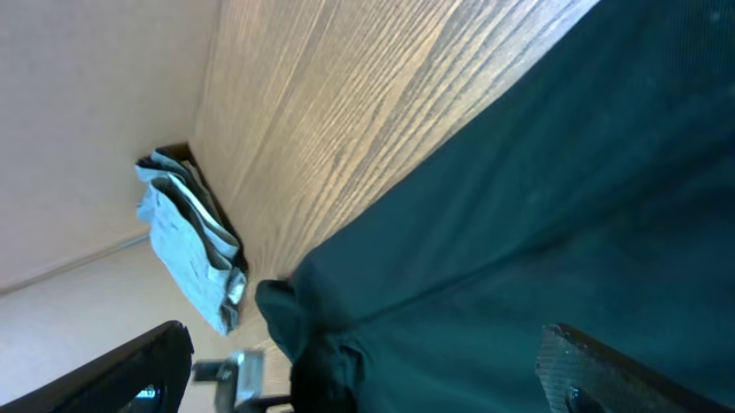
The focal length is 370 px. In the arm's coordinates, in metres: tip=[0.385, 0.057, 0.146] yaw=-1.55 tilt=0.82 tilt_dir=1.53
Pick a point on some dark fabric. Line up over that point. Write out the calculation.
Dark fabric: pixel (557, 223)
Spot straight below the gripper: (580, 199)
Error right in the picture: about -0.008 m
Error up in the picture: about -0.017 m
Picture right, in the arm's axes = (cos(yaw), sin(yaw)) = (cos(-1.55), sin(-1.55)) = (0.021, -1.000)
Picture up, in the arm's axes = (-sin(yaw), cos(yaw)) = (1.000, 0.021)
Move = error right * picture right + error up * picture up = -0.008 * (0.021, -1.000) + (-0.017) * (1.000, 0.021) = (-0.017, 0.008) m
Goal = tip + move = (0.385, 0.057) + (-0.017, 0.008) = (0.368, 0.065) m
Distance to move = sqrt((-0.017)^2 + 0.008^2) = 0.019 m
Lined up before moving (within 0.02 m)? 0.019 < 0.02, so yes
